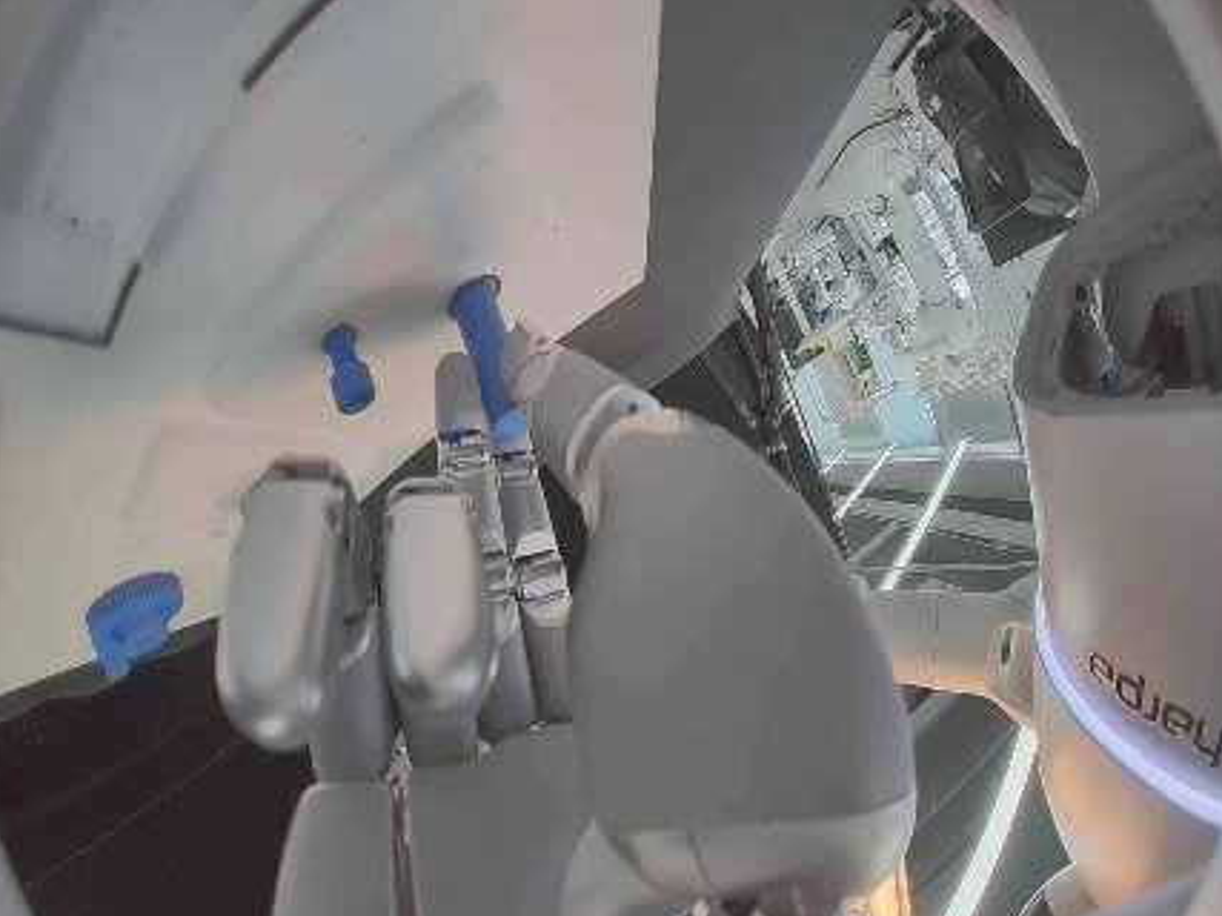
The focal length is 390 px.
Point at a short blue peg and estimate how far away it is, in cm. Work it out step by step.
Pixel: (350, 364)
Opposite edges: (340, 325), (358, 414)
Size in pixels = √((358 − 340)² + (414 − 325)²) = 91 px
Physical size ≈ 2.5 cm
Distance from the camera = focal length × physical size ÷ size in pixels = 390 × 2.5 ÷ 91 = 10.7 cm
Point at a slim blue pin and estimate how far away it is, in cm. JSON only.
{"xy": [482, 353], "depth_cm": 12.8}
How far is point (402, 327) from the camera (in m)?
0.127
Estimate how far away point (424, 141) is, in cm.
7.4
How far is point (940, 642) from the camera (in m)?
0.321
